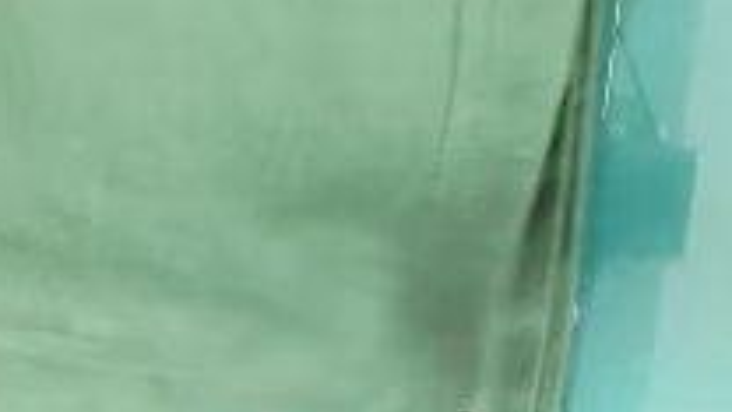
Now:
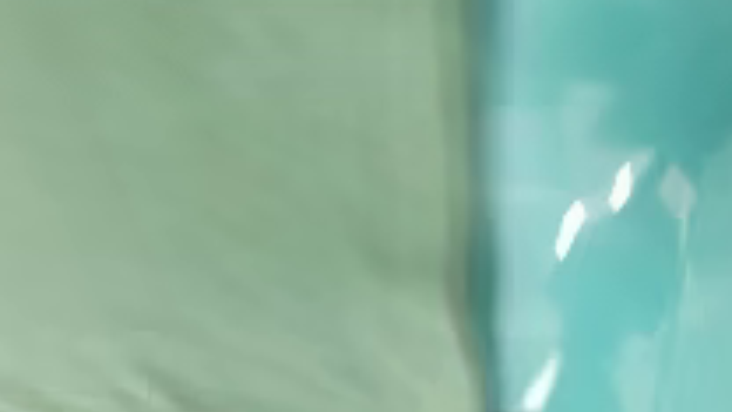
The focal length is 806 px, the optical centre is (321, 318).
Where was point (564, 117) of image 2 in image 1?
out of view
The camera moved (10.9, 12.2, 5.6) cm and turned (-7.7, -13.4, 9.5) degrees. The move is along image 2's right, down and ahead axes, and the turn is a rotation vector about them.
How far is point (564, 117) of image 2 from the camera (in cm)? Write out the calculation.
In image 1: out of view, so can't triangulate
Depth by eye ≈ 21.2 cm
